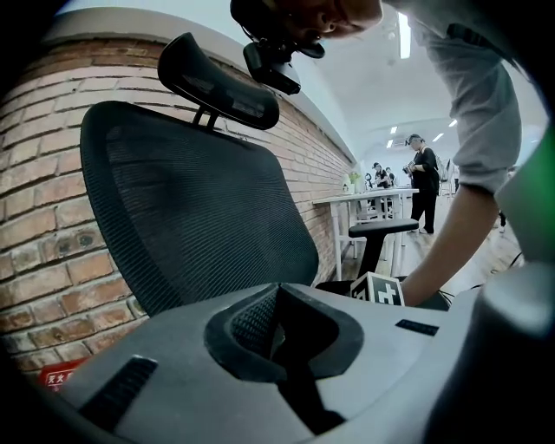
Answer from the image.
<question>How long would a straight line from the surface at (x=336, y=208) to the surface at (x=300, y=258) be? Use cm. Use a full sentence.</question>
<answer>The actual distance between the surface at (x=336, y=208) and the surface at (x=300, y=258) is close to 60.8 cm.</answer>
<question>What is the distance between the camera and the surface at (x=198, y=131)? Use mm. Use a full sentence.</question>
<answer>In camera coordinates, the surface at (x=198, y=131) has a depth of 244 mm.</answer>
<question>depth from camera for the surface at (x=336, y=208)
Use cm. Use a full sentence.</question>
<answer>Along the camera's viewing axis, the surface at (x=336, y=208) is 86.3 cm out.</answer>
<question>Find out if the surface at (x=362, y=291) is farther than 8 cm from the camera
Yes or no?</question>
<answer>yes</answer>
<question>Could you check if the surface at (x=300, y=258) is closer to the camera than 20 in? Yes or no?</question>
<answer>yes</answer>
